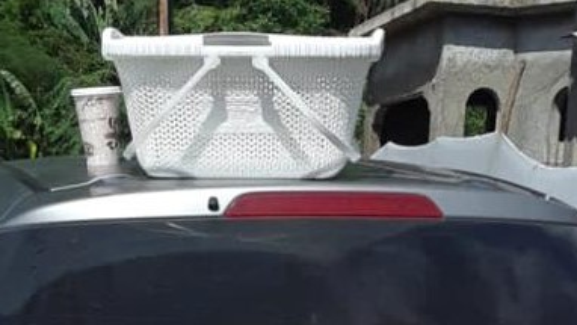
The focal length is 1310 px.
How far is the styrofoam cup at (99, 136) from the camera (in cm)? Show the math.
Edge pixels: (95, 86), (101, 175)
True span ~ 26.1 cm
Span in pixels = sqrt((101 - 95)**2 + (175 - 86)**2) = 89 px
Distance = focal length * true span / span in pixels = 1310 * 26.1 / 89 = 384.2 cm
